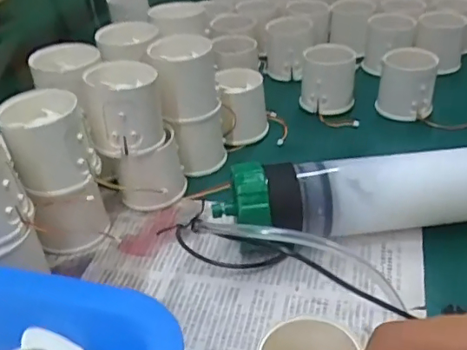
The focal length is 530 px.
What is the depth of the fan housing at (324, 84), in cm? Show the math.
Edge pixels: (327, 43), (327, 116)
True span ~ 7.4 cm
Span in pixels = 116 - 43 = 73 px
Depth = focal length * true span / span in pixels = 530 * 7.4 / 73 = 53.7 cm
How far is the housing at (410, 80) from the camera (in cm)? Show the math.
Edge pixels: (406, 47), (406, 122)
True span ~ 7.3 cm
Span in pixels = 122 - 47 = 75 px
Depth = focal length * true span / span in pixels = 530 * 7.3 / 75 = 51.6 cm
